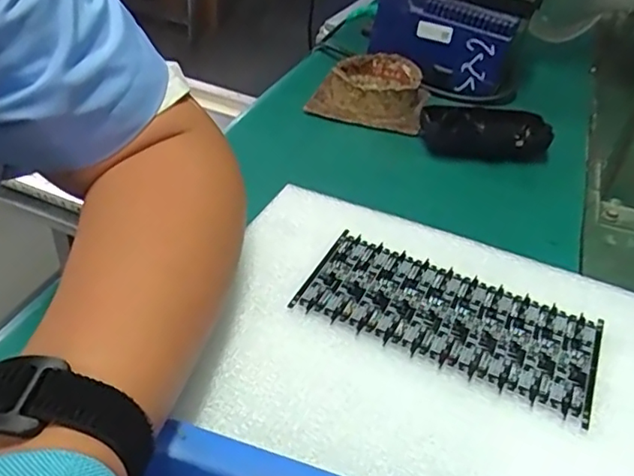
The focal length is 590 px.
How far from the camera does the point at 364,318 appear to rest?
337 millimetres

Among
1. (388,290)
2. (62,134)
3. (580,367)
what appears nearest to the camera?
(62,134)

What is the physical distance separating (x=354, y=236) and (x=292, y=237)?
4.1 cm

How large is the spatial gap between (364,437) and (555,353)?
121mm

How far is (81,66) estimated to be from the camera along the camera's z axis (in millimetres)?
282

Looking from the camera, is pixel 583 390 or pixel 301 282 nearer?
pixel 583 390

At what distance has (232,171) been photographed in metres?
0.337

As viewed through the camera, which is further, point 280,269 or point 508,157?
point 508,157

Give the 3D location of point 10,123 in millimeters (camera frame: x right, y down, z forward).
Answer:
(-147, -55, 277)

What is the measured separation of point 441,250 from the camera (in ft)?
1.265

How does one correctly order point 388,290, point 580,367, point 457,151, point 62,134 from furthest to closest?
point 457,151 → point 388,290 → point 580,367 → point 62,134

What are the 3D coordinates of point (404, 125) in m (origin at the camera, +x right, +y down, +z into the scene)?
(0.080, -0.104, 0.541)

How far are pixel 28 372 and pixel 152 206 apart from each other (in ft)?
0.458

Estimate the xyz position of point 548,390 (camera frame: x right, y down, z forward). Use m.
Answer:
(0.120, 0.078, 0.306)

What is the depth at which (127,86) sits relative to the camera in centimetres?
30.4

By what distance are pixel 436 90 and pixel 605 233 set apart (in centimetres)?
23.7

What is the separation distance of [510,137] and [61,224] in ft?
1.944

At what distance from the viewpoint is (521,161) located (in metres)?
0.519

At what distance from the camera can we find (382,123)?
1.774 feet

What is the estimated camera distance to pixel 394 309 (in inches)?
13.52

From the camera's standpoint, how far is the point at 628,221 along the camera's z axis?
450mm

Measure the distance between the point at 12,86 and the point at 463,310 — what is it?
26.7 centimetres
